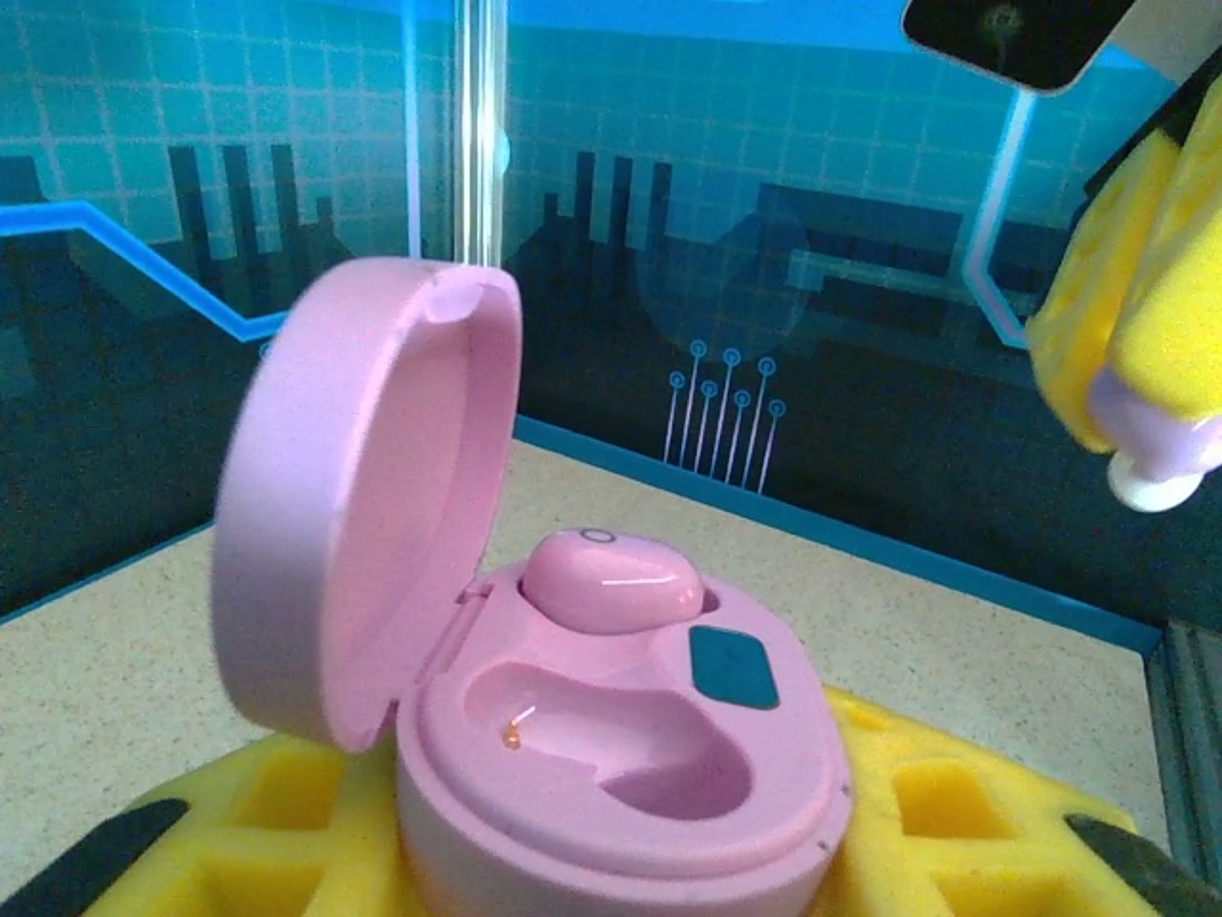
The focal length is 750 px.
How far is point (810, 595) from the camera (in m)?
0.610
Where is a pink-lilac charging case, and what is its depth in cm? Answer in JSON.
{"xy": [652, 797], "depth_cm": 6.3}
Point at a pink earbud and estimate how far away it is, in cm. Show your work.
Location: (596, 581)
Endpoints: (522, 581), (701, 581)
Size in pixels = 701 - 522 = 179 px
Physical size ≈ 2.0 cm
Distance = focal length · physical size / size in pixels = 750 · 2.0 / 179 = 8.4 cm
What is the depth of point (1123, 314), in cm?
10.7
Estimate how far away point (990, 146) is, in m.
0.568
